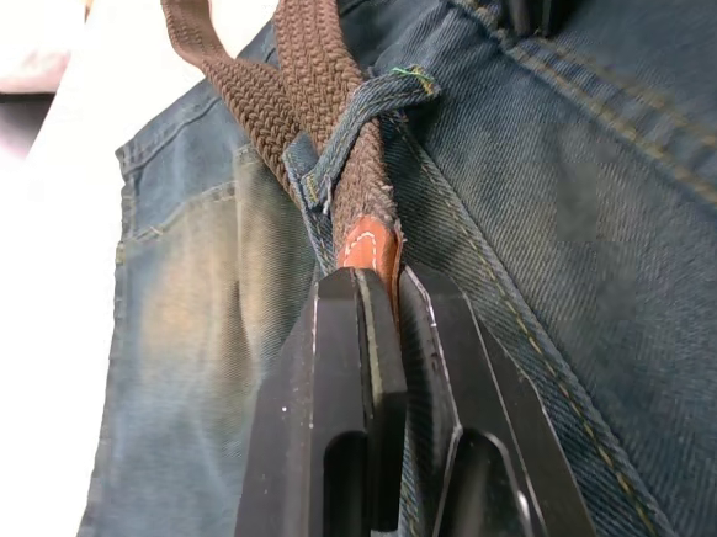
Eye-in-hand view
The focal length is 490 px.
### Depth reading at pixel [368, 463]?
2.5in

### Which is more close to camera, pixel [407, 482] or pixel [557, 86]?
pixel [407, 482]

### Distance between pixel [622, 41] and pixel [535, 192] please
1.7in

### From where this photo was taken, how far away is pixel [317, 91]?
5.7in

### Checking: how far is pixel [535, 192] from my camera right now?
4.5in

